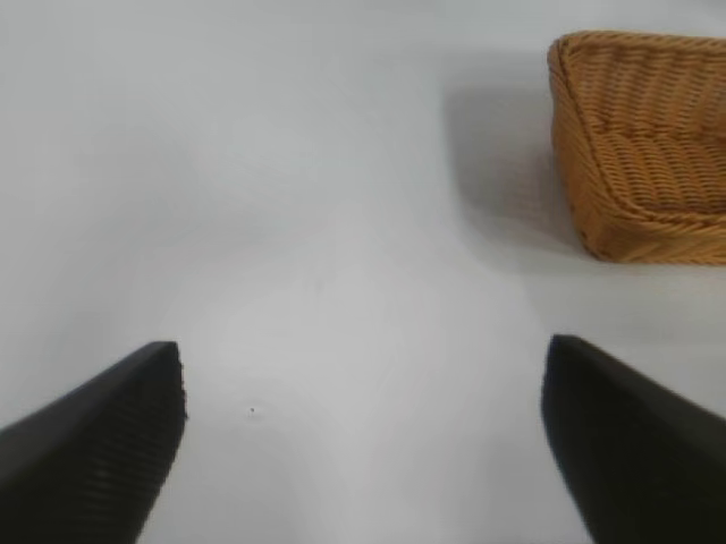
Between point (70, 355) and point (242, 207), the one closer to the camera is point (70, 355).
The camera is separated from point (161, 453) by 11 centimetres.
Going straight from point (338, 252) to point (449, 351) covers 11 centimetres.
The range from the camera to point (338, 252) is 44 centimetres.
